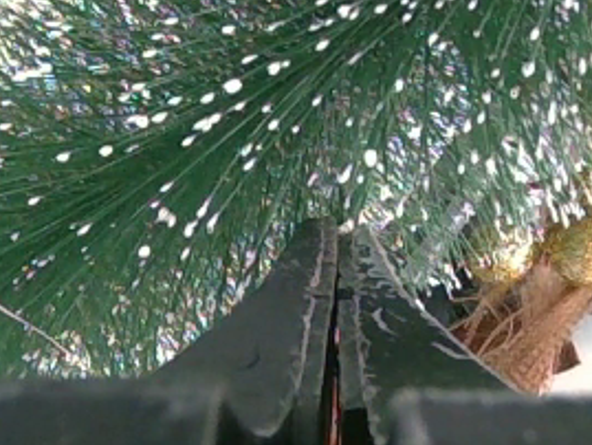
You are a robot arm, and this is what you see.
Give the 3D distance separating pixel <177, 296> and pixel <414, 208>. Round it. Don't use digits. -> five centimetres
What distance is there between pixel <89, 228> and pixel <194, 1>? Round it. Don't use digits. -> five centimetres
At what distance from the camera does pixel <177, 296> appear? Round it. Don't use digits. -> eighteen centimetres
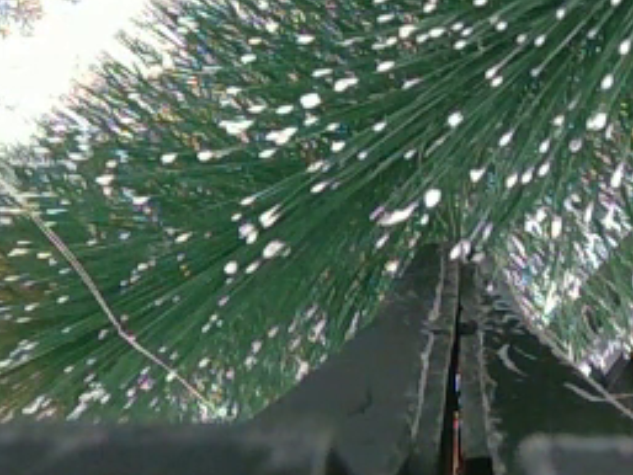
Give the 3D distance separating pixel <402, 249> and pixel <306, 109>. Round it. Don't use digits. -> three centimetres
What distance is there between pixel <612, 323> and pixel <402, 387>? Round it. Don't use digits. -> seven centimetres
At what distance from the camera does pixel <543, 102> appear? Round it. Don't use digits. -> fourteen centimetres
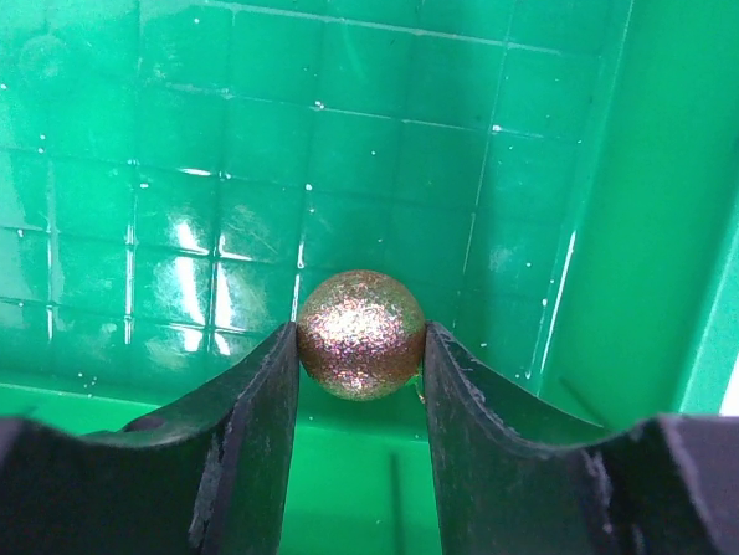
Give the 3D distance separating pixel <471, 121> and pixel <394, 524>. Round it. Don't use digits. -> twelve centimetres
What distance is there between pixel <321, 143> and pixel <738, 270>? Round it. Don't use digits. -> eleven centimetres
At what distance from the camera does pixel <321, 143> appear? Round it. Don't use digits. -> fifteen centimetres
